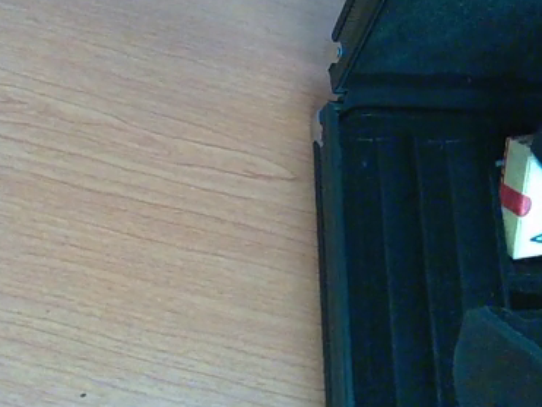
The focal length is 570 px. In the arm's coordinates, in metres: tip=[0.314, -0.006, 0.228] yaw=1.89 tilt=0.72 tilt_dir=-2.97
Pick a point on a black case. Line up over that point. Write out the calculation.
Black case: pixel (500, 16)
Where the gripper would land: (142, 312)
Gap right in the image ≈ 0.164 m
Gap up in the image ≈ 0.136 m
Image right, in the arm's axes = (cos(yaw), sin(yaw)) = (cos(1.89), sin(1.89)) = (-0.314, 0.949)
Image up, in the arm's axes = (-sin(yaw), cos(yaw)) = (-0.949, -0.314)
Move = gap right · image right + gap up · image up = 0.164 · (-0.314, 0.949) + 0.136 · (-0.949, -0.314) = (-0.181, 0.113) m
Target = tip + move = (0.314, -0.006) + (-0.181, 0.113) = (0.133, 0.107) m
Distance to move = √((-0.181)² + 0.113²) = 0.213 m
Lined up before moving (within 0.02 m)? 0.213 ≥ 0.02, so no
